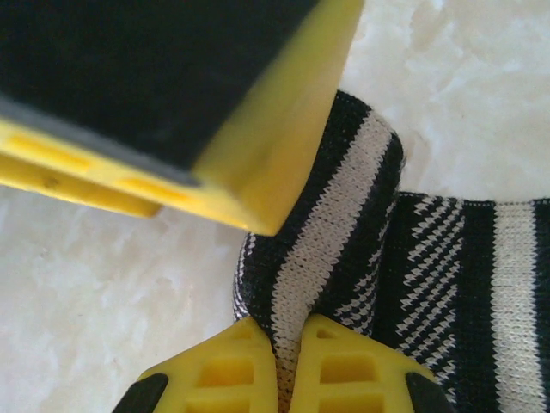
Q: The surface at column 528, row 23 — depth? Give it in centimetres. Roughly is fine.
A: I'd say 14 cm.
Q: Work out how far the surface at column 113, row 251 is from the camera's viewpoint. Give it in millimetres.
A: Its depth is about 152 mm.
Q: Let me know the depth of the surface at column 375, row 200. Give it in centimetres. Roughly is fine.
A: The depth is 10 cm.
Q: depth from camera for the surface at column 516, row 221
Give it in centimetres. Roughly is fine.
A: I'd estimate 11 cm.
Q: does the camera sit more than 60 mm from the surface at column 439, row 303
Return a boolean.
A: true
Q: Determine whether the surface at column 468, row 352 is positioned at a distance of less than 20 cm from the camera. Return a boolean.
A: true
